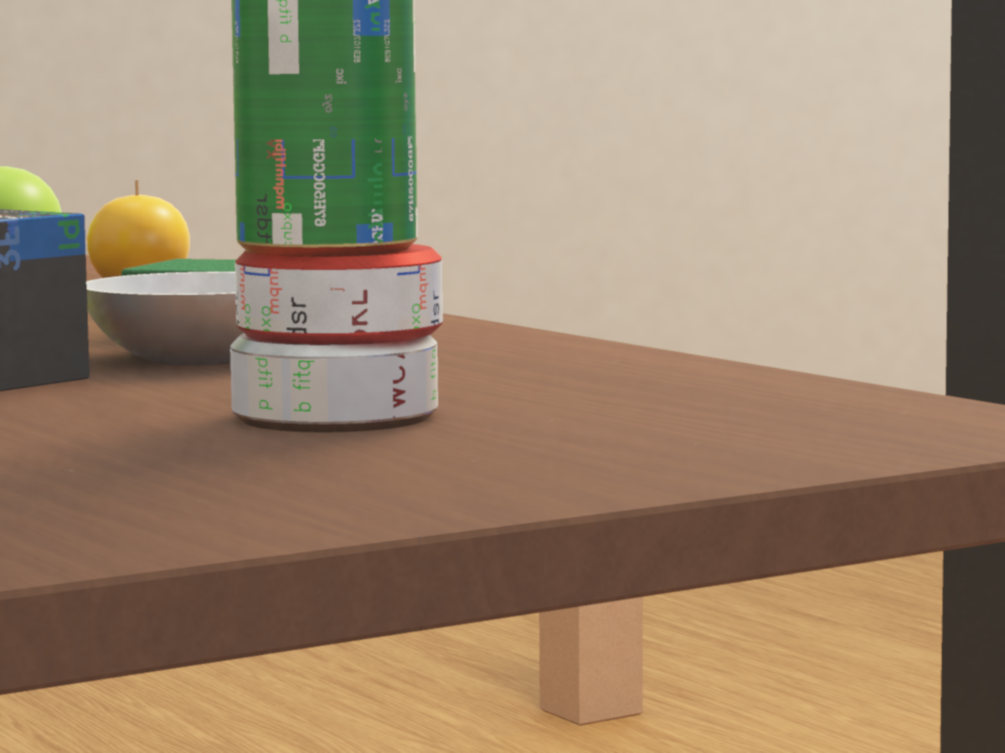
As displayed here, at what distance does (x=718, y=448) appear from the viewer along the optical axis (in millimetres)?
938

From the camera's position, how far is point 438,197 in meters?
4.84

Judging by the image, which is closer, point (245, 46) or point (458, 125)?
point (245, 46)

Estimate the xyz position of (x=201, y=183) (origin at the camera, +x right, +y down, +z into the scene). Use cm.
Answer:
(-61.0, -39.1, 500.0)

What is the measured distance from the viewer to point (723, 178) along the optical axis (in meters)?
4.66

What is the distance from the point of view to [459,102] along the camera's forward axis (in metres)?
4.81

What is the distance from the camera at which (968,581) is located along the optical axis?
2.11 meters

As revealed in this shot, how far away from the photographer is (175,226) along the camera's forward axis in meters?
1.57

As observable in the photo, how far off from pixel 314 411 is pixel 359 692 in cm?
251.0

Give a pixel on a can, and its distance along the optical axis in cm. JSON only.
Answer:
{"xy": [339, 297], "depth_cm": 97.6}

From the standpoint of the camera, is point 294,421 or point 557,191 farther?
point 557,191

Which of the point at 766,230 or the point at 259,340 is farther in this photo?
the point at 766,230

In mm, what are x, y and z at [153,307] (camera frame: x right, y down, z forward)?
(-165, -33, 1167)

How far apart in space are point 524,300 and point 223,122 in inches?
28.44

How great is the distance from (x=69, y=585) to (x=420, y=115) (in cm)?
416.5

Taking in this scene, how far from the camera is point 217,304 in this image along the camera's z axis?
45.91 inches

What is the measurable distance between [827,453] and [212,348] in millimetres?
371

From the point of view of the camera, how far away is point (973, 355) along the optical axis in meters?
2.08
